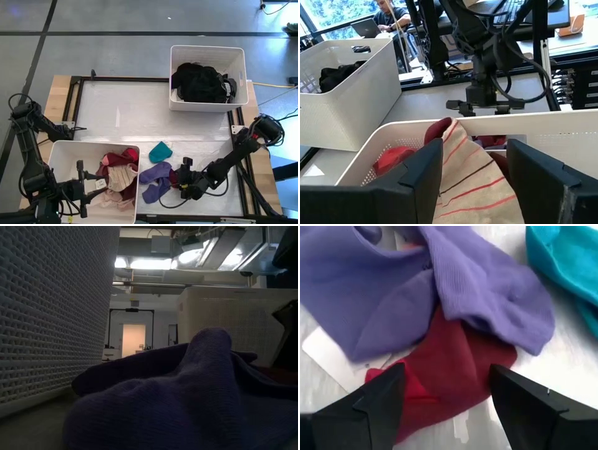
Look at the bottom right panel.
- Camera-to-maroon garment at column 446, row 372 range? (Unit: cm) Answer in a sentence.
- The maroon garment at column 446, row 372 sits 10.4 cm from the camera.
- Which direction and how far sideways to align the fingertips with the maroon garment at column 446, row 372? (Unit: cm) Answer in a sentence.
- The lateral move that lines the hand up with the maroon garment at column 446, row 372 is 0.2 cm left.
